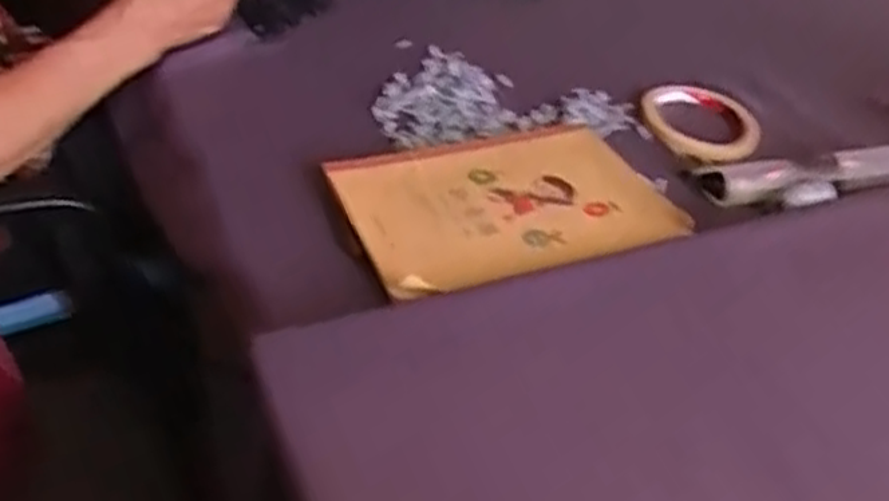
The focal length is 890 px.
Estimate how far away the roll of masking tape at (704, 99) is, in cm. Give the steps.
Endpoints: (641, 113), (761, 134)
Physical span ≈ 10.0 cm
Apparent span = sqrt((761 - 641)^2 + (134 - 113)^2) = 122 px
Depth = focal length * physical span / apparent span = 890 * 10.0 / 122 = 73.0 cm
